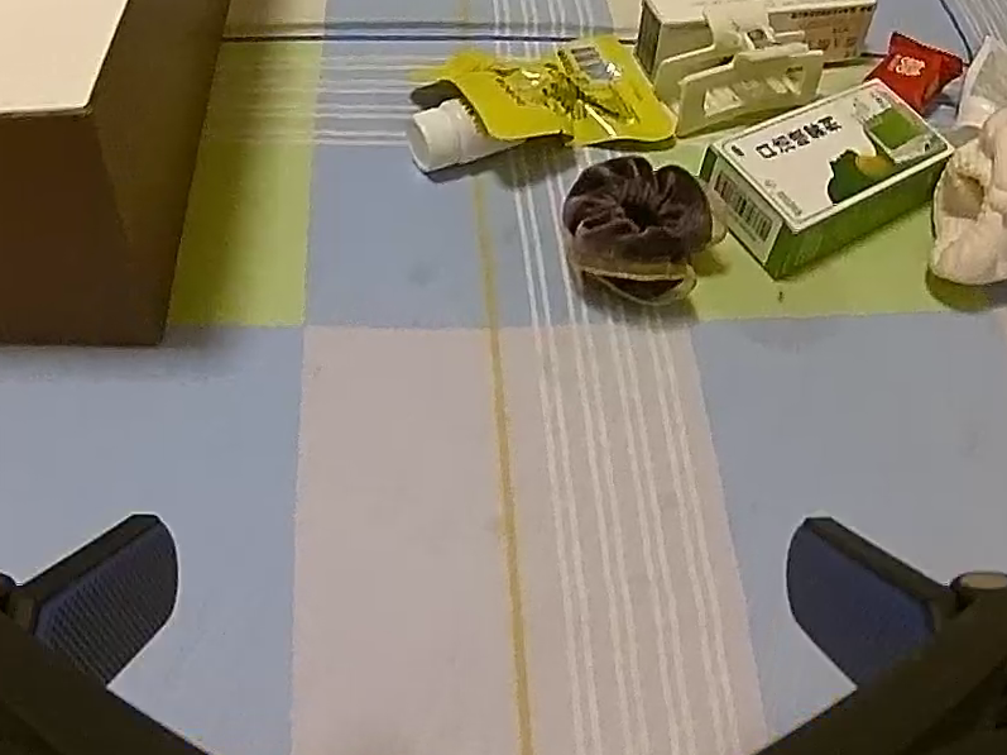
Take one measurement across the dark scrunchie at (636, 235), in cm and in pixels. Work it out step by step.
Physical size ≈ 6.0 cm
Edges: (561, 209), (710, 247)
Size in pixels = sqrt((710 - 561)^2 + (247 - 209)^2) = 154 px
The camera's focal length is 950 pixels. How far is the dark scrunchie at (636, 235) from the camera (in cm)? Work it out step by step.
Depth = focal length * physical size / size in pixels = 950 * 6.0 / 154 = 37.0 cm
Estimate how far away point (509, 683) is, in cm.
27.2
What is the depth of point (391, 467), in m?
0.316
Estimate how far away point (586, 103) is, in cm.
41.9
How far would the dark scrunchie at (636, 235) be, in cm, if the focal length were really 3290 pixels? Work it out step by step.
Depth = focal length * physical size / size in pixels = 3290 * 6.0 / 154 = 128.2 cm
